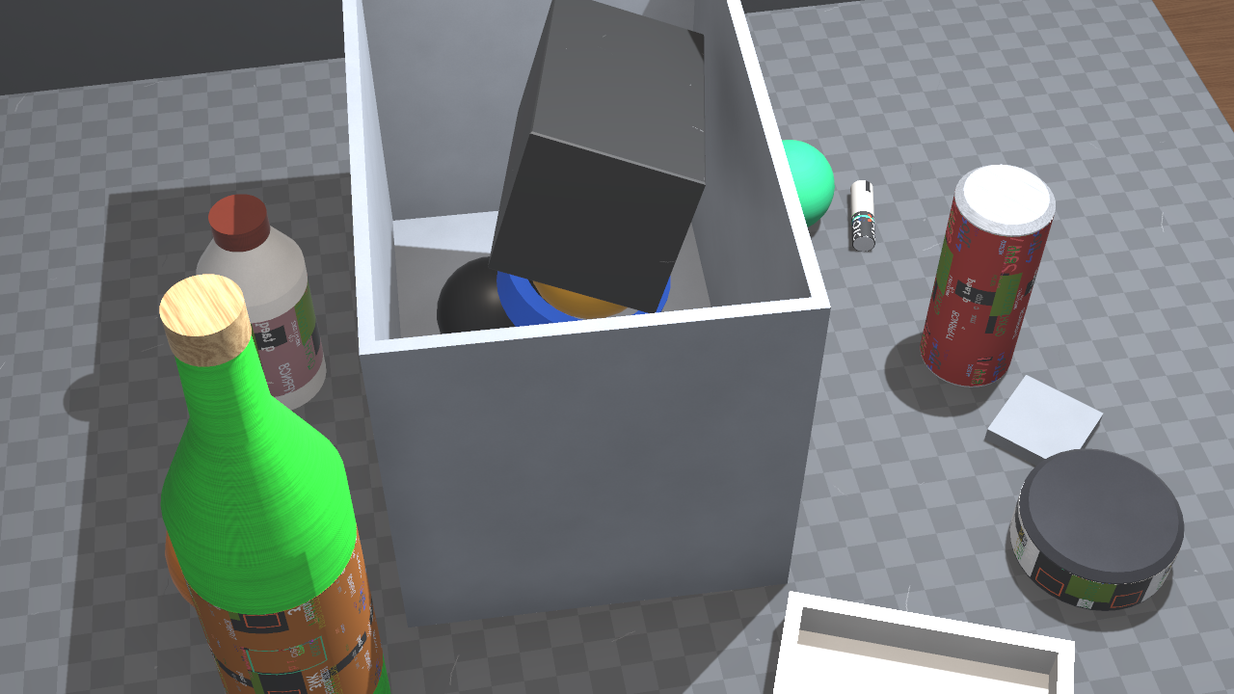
Input: Between the box at pixel (604, 155) and the tile at pixel (1042, 422), which is at greater depth?
a. the tile
b. the box
Output: a
Input: Between the bottle at pixel (262, 516) and the surface at (754, 0), which is at greater depth?
a. the bottle at pixel (262, 516)
b. the surface at (754, 0)
Output: b
Input: Between the surface at (999, 672) and the surface at (711, 289), which is at greater depth?
a. the surface at (711, 289)
b. the surface at (999, 672)
Output: a
